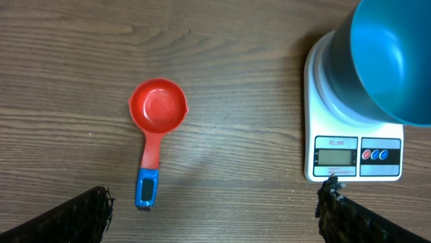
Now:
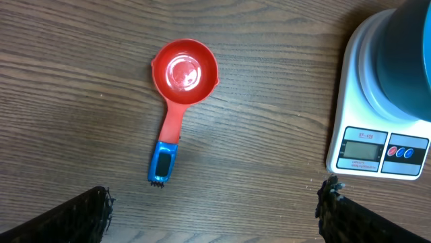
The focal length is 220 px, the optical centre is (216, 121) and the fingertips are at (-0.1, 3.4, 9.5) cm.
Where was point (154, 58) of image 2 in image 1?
[130, 97]
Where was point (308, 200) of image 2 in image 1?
[293, 211]
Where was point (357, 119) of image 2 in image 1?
[325, 128]
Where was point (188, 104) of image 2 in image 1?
[164, 133]
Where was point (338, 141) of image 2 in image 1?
[310, 150]
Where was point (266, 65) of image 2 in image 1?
[234, 90]
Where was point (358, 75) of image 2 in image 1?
[318, 89]
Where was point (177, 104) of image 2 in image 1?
[154, 134]
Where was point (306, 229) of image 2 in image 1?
[295, 240]
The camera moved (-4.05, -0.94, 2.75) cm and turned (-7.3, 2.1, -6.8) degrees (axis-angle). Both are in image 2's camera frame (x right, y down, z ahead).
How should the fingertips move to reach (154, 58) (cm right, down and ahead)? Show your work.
Match in image 1: (130, 97)
Lens distortion: small
Without the rotation = (130, 97) rotated by (7.3, -2.1, 6.8) degrees = (124, 56)
Shift in x = 124 − 154 = -30 px
Pixels from centre = 124 − 216 = -92 px
Depth = (focal length × move right − pixels from centre × move ahead) ÷ shift = (220 × (-4.05) − (-92) × 2.75) ÷ (-30) = (-891 − (-253)) ÷ (-30) = -638 ÷ (-30) = 21.3 cm
Right of the camera = (x − centre x) × depth ÷ focal length = (154 − 216) × 21.3 ÷ 220 = -6.0 cm
Down from the camera = (y − centre y) × depth ÷ focal length = (58 − 121) × 21.3 ÷ 220 = -6.1 cm
From the fingertips = (right, down, depth) − fingertips = (-6.0, -6.1, 21.3) − (-0.1, 3.4, 9.5) = (-5.9, -9.5, 11.8) cm
Would closing now pinch that exact spot? no
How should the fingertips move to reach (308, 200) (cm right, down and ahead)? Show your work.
Match in image 1: (293, 211)
Lens distortion: small
Without the rotation = (293, 211) rotated by (7.3, -2.1, 6.8) degrees = (272, 186)
Shift in x = 272 − 308 = -36 px
Pixels from centre = 272 − 216 = 56 px
Depth = (focal length × move right − pixels from centre × move ahead) ÷ shift = (220 × (-4.05) − 56 × 2.75) ÷ (-36) = (-891 − 154) ÷ (-36) = -1045 ÷ (-36) = 29.0 cm
Right of the camera = (x − centre x) × depth ÷ focal length = (308 − 216) × 29.0 ÷ 220 = 12.1 cm
Down from the camera = (y − centre y) × depth ÷ focal length = (200 − 121) × 29.0 ÷ 220 = 10.4 cm
From the fingertips = (right, down, depth) − fingertips = (12.1, 10.4, 29.0) − (-0.1, 3.4, 9.5) = (12.2, 7.0, 19.5) cm
Would closing now pinch that exact spot? no
